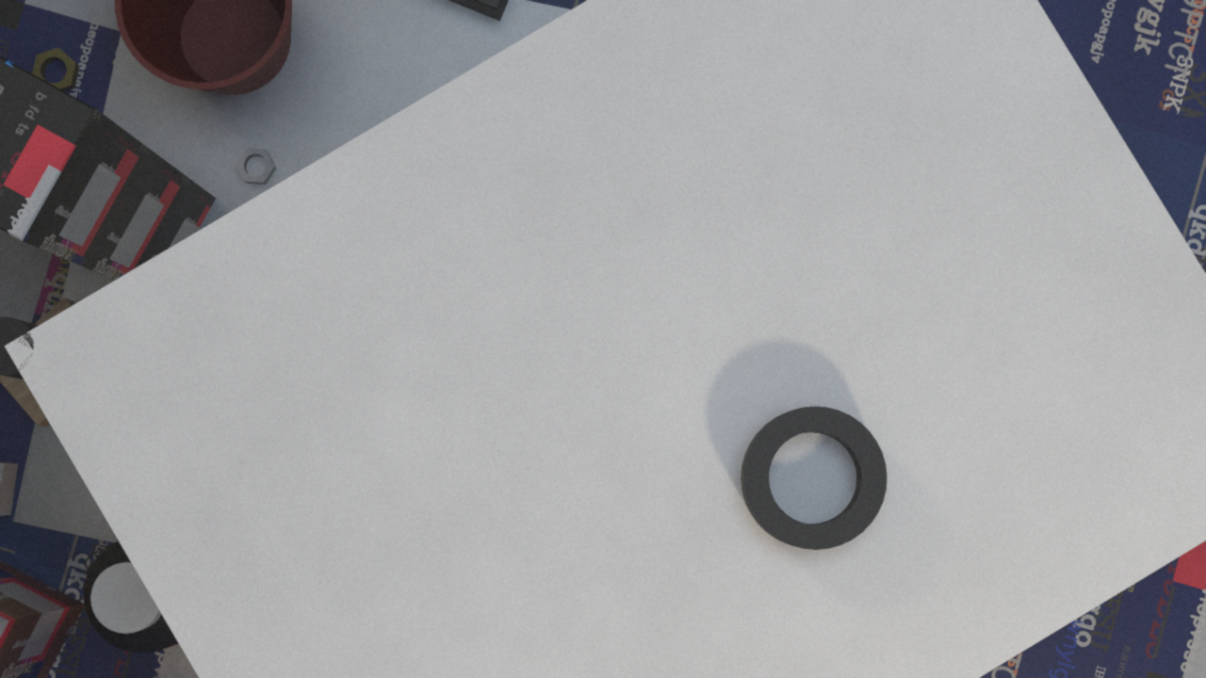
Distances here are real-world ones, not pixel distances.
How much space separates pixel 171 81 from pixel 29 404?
177 millimetres

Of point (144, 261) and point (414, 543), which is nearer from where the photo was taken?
point (414, 543)

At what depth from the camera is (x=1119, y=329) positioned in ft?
2.96

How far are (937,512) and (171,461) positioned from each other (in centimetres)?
27.0

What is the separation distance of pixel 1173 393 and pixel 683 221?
183mm

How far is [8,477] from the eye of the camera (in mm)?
1210

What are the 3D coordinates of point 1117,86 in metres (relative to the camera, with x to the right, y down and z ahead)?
(0.248, -0.122, 1.235)

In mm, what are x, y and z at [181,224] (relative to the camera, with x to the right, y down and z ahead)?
(-195, -53, 1187)

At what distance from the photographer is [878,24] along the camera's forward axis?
2.986ft

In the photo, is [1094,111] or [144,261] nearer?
[1094,111]

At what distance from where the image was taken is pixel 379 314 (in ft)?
2.97

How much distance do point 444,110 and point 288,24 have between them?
25.6 cm

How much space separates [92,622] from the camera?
3.704 ft

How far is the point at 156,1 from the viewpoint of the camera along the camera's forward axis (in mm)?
1191

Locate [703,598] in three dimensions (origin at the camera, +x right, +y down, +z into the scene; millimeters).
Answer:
(35, 91, 898)

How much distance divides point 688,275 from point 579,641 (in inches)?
5.29

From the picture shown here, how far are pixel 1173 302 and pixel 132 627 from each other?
46.4 cm

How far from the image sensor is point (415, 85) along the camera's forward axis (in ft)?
4.05

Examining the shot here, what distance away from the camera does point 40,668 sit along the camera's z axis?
118.9 cm

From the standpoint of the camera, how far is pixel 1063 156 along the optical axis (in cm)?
90.7
